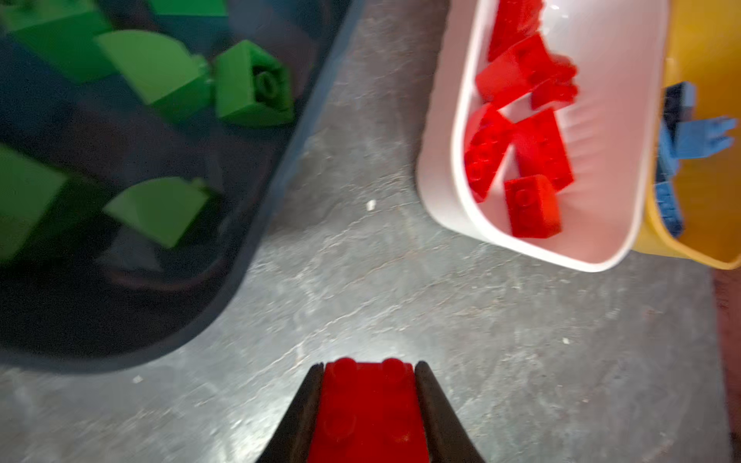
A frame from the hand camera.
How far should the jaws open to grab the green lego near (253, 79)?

Roughly 4.1 cm.

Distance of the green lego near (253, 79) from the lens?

It's 14.4 cm away.

